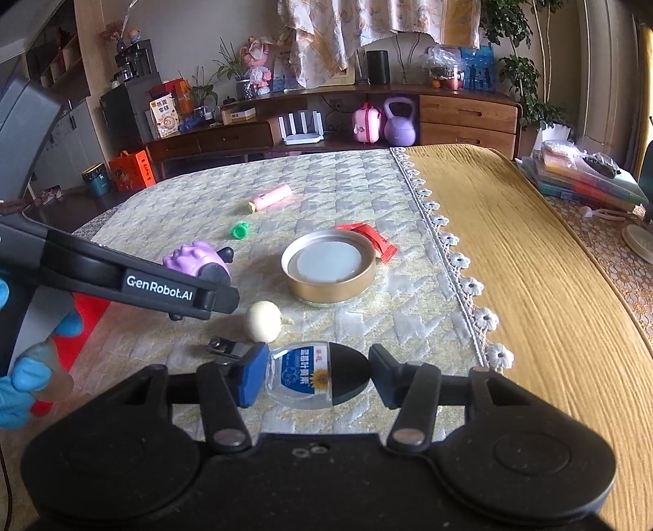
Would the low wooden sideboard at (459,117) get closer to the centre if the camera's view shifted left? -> no
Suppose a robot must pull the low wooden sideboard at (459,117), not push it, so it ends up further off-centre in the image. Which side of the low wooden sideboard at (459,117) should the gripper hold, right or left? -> right
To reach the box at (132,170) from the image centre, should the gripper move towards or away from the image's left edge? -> towards
